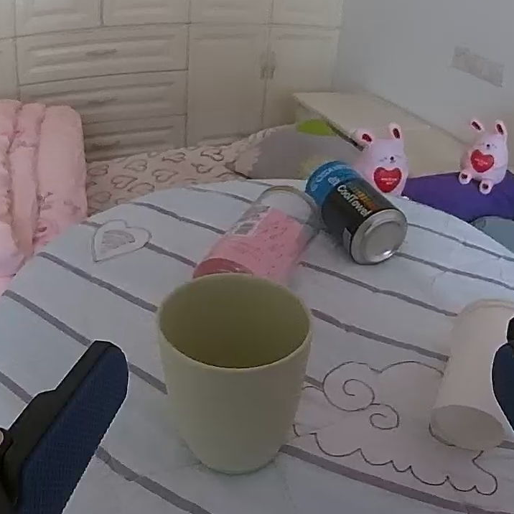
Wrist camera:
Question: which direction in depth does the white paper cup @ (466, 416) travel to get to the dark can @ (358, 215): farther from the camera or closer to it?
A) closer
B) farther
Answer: B

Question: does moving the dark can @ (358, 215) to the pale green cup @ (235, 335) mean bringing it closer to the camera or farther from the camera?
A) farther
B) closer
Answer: B

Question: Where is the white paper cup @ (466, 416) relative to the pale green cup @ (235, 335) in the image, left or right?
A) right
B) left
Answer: A

